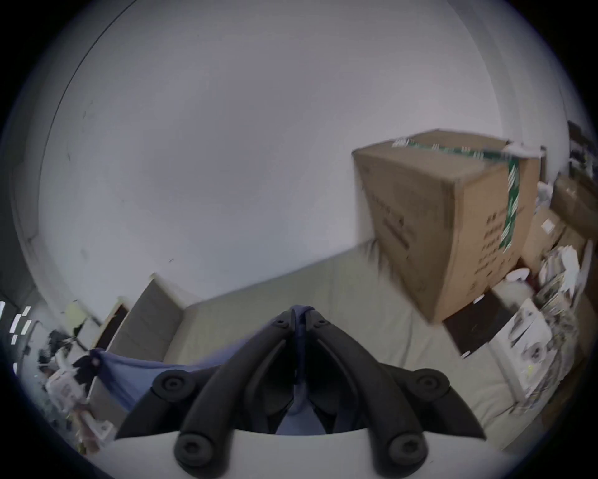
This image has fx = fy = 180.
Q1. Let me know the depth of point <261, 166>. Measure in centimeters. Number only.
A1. 76.0

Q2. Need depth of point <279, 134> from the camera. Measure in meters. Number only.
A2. 0.691

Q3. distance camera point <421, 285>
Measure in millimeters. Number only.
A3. 479

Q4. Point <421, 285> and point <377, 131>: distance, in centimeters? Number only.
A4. 68.8

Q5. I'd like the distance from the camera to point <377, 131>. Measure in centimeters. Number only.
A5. 67.9

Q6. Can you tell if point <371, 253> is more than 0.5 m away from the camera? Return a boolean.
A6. true

